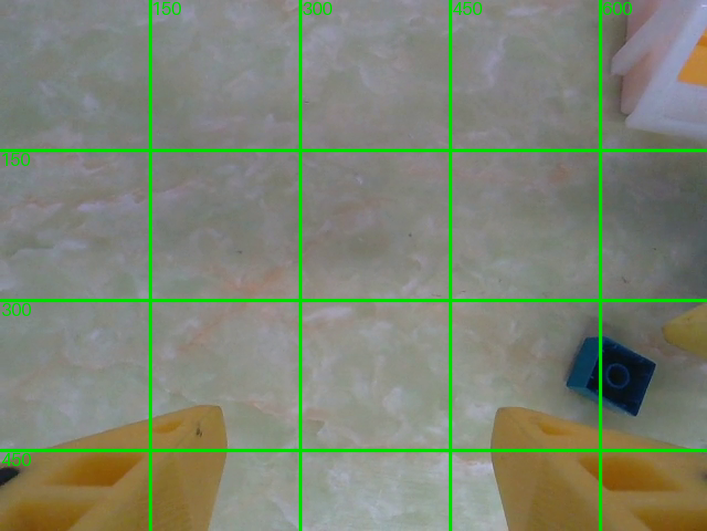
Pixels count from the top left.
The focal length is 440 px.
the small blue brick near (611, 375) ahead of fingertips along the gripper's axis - 0.116m.
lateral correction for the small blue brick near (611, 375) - Right.
